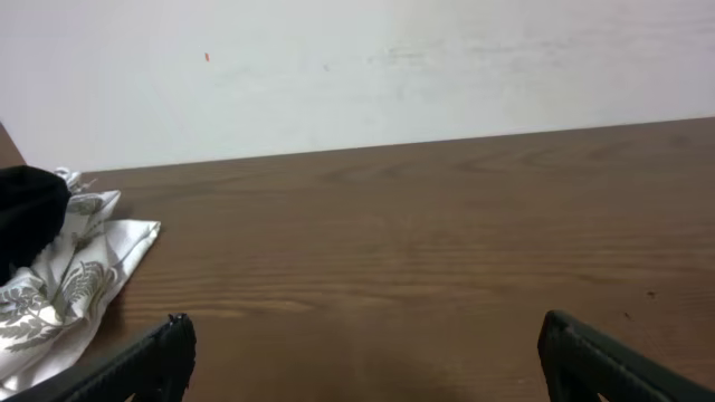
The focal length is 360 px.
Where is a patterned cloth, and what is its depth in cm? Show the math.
Location: (67, 278)
Edge pixels: (24, 268), (99, 326)
Span in pixels = √((99 − 24)² + (326 − 268)²) = 95 px
Physical span ≈ 8.0 cm
Distance from the camera = focal length × physical span / span in pixels = 360 × 8.0 / 95 = 30.3 cm
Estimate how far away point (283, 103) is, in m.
0.571
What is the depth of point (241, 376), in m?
0.270
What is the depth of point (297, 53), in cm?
53.2
